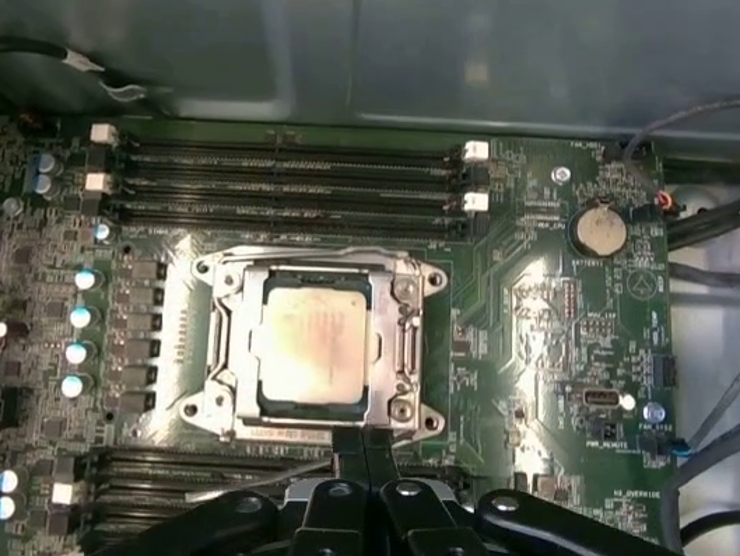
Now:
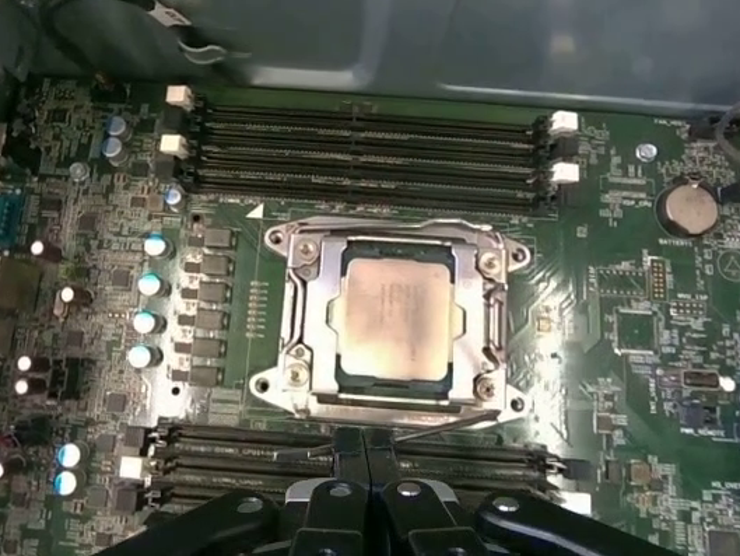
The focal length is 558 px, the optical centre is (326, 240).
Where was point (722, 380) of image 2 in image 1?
[622, 397]
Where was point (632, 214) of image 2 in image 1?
[547, 237]
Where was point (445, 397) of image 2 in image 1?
[361, 418]
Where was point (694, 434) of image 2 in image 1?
[599, 447]
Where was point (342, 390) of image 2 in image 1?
[264, 413]
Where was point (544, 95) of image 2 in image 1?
[463, 123]
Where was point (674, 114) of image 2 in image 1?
[590, 136]
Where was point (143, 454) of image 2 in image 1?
[77, 479]
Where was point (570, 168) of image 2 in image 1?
[479, 198]
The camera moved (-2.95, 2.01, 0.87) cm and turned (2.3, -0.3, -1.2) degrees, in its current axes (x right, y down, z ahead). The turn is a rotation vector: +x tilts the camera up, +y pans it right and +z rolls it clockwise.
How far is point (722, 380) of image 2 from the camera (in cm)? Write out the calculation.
In image 1: (622, 397)
Lens distortion: small
With the camera's turn undone = (622, 397) rotated by (-2.3, 0.3, 1.2) degrees = (626, 428)
Shift in x = 626 − 722 = -96 px
Pixels from centre = 626 − 326 = 300 px
Depth = (focal length × move right − pixels from centre × move ahead) / shift = (558 × (-2.95) − 300 × 0.87) / (-96) = (-1646.1 − 261) / (-96) = -1907.1 / (-96) = 19.9 cm
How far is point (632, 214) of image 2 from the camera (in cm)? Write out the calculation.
In image 1: (547, 237)
Lens distortion: small
With the camera's turn undone = (547, 237) rotated by (-2.3, 0.3, 1.2) degrees = (550, 264)
Shift in x = 550 − 632 = -82 px
Pixels from centre = 550 − 326 = 224 px
Depth = (focal length × move right − pixels from centre × move ahead) / shift = (558 × (-2.95) − 224 × 0.87) / (-82) = (-1646.1 − 194.88) / (-82) = -1840.98 / (-82) = 22.5 cm
